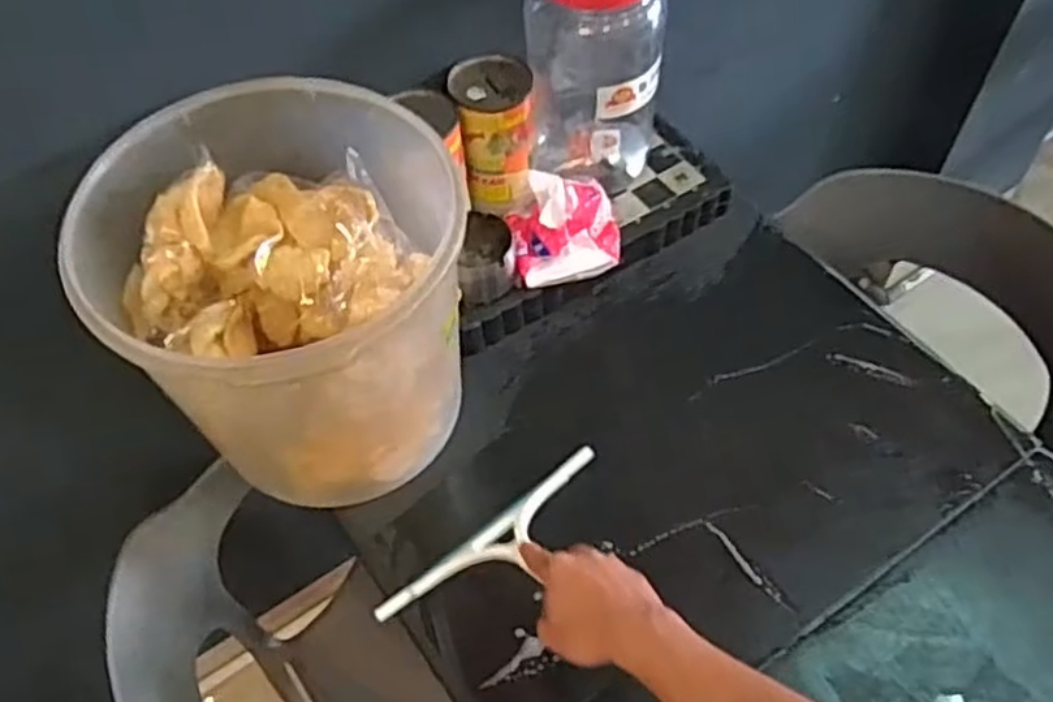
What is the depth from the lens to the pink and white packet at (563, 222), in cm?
87.2
